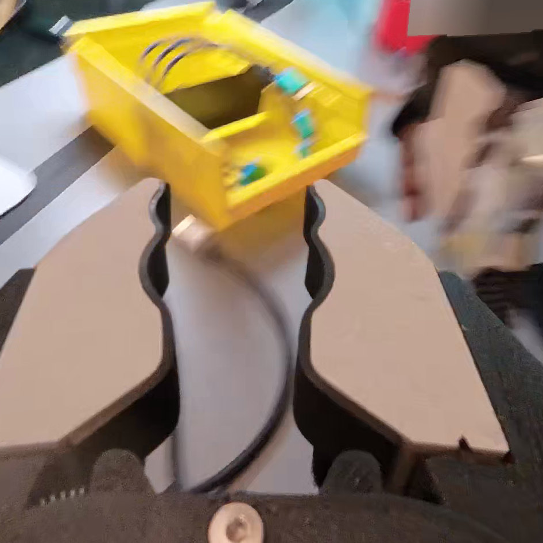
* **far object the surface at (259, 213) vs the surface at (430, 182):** The surface at (259, 213).
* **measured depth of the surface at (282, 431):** 34 cm.
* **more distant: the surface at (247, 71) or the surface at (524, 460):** The surface at (247, 71).
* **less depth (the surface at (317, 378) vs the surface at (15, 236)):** The surface at (317, 378).
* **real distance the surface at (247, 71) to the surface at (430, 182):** 36 cm.
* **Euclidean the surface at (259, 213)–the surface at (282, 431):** 22 cm.
